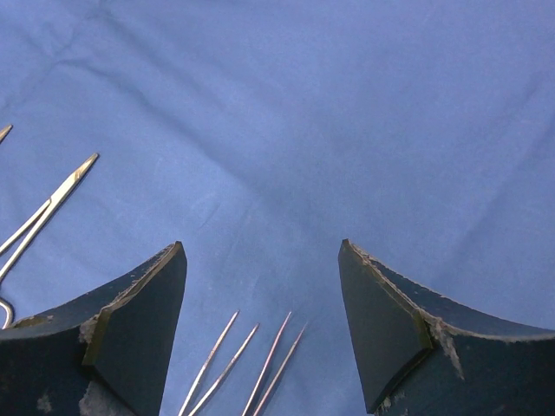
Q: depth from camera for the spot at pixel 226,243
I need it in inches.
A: 9.5 inches.
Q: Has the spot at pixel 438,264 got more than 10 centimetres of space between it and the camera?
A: Yes.
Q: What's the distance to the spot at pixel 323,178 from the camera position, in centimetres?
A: 25.1 centimetres.
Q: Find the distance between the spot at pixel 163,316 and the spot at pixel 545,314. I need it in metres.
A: 0.229 metres.
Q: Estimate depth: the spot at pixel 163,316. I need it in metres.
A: 0.114 metres.
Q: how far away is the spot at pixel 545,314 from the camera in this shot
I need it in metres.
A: 0.228 metres.
